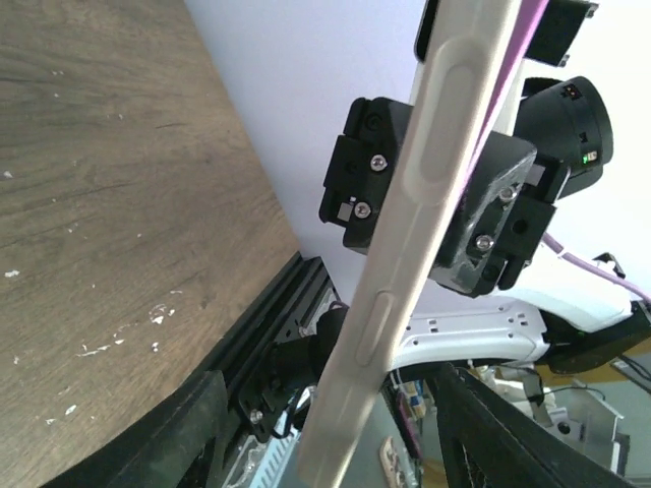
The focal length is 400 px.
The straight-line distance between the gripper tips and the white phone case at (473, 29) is 0.08 metres.
